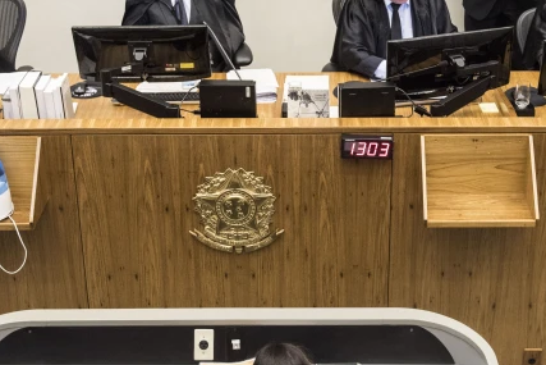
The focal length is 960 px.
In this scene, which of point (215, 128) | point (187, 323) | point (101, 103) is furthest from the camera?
point (101, 103)

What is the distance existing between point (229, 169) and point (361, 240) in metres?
0.57

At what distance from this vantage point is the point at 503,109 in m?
3.95

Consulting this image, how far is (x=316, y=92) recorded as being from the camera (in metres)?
3.63

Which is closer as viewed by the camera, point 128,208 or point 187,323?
point 187,323

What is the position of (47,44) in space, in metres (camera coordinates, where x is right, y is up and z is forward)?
(-1.53, 0.94, 6.50)

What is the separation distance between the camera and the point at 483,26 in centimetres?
585

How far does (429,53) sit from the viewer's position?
12.6 ft

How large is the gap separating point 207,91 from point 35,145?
65cm

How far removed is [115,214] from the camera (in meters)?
3.57

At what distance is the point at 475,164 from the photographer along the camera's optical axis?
3.46 m

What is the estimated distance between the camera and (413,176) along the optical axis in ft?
11.4

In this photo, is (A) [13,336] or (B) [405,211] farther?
(B) [405,211]

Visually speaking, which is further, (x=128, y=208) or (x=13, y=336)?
(x=128, y=208)

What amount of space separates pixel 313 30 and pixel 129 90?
286 centimetres

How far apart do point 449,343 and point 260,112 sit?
5.09 feet

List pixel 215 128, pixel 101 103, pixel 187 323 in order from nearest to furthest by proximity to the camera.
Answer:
pixel 187 323 < pixel 215 128 < pixel 101 103

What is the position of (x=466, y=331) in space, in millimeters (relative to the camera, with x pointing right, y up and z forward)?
(544, -418, 2697)

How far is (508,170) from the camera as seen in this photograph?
11.3ft

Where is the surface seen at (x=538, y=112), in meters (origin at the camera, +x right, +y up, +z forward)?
(1.08, 0.29, 3.88)

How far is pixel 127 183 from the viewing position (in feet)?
11.5

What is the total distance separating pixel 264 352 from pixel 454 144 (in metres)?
1.46

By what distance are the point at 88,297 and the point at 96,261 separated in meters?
0.17
